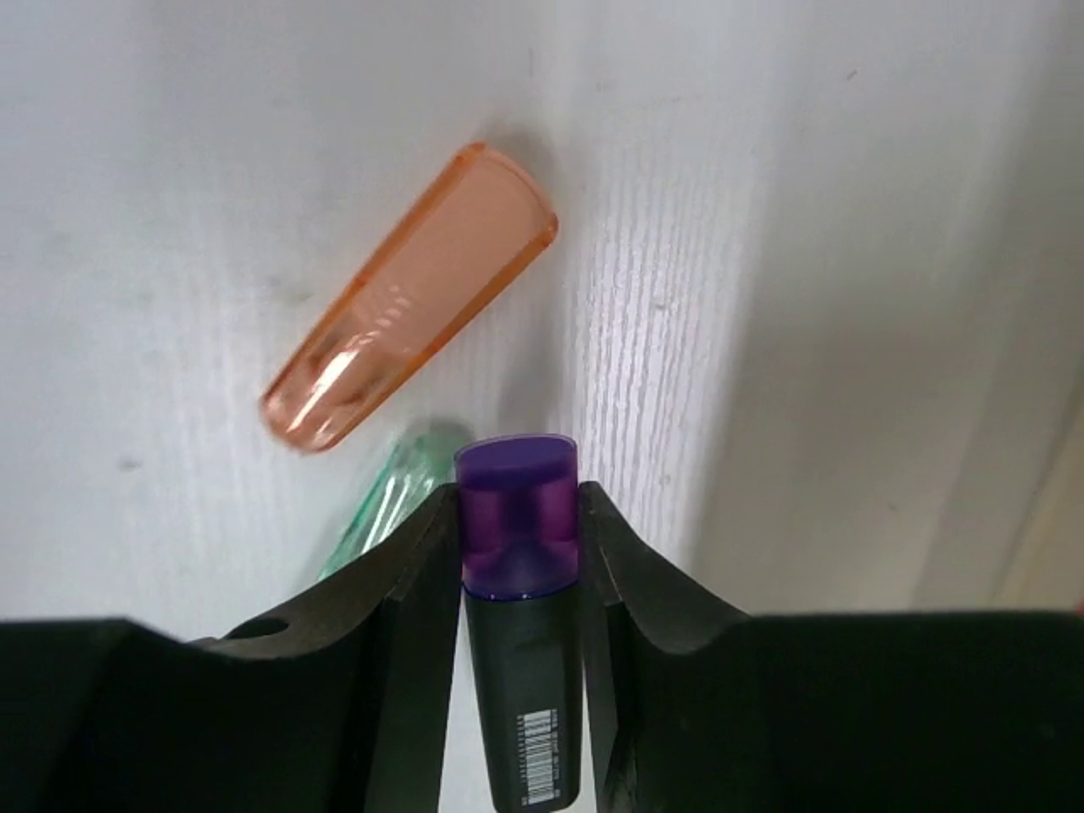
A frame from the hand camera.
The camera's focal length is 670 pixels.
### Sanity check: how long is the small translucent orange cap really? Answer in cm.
8

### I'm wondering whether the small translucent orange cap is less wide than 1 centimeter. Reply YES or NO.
NO

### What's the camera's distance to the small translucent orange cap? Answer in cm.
14

